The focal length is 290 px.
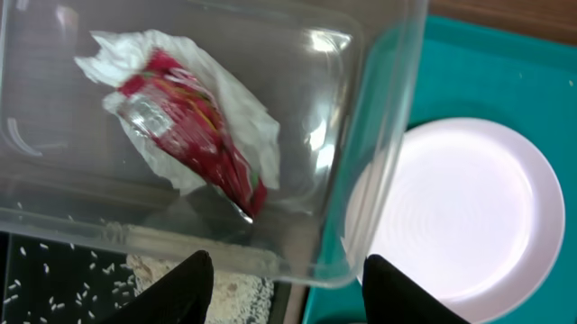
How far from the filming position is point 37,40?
9.65 inches

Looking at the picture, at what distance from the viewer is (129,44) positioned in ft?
0.70

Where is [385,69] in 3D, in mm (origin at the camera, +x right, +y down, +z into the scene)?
(82, -80, 249)

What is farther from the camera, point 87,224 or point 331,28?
point 87,224

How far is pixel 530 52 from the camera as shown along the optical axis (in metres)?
0.25

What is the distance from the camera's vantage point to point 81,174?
26.0 centimetres

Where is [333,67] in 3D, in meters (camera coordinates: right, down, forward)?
(0.038, -0.082, 0.251)

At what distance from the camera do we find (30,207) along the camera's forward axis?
26.4 cm

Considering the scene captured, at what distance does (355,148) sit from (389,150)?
0.03m

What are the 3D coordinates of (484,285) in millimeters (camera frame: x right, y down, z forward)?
(184, 116, 273)

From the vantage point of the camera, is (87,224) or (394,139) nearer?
(394,139)

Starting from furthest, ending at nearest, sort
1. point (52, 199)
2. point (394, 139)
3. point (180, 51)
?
point (52, 199) > point (394, 139) > point (180, 51)

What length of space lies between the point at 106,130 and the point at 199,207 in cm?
10.6

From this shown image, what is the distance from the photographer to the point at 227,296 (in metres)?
0.28

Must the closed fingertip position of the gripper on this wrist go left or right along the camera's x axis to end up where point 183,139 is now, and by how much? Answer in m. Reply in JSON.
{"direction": "left", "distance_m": 0.079}

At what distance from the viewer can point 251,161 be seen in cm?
23.6

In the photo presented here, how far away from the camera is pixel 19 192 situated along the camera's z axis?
0.26 meters

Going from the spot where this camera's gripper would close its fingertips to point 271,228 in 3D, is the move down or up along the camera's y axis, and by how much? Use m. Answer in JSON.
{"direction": "down", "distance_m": 0.026}

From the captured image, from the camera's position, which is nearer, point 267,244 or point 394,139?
point 394,139

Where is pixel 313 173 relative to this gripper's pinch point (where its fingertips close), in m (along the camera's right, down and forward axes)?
(0.022, -0.025, 0.166)

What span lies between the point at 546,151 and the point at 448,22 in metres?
0.15

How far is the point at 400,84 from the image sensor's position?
0.828 feet

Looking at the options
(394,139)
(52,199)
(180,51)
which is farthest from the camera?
(52,199)

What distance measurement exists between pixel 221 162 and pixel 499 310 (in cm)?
27.8

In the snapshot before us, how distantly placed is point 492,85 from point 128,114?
30.5 centimetres

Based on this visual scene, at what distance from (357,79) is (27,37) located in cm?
28.1

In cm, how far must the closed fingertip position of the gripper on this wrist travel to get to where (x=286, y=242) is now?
18.0
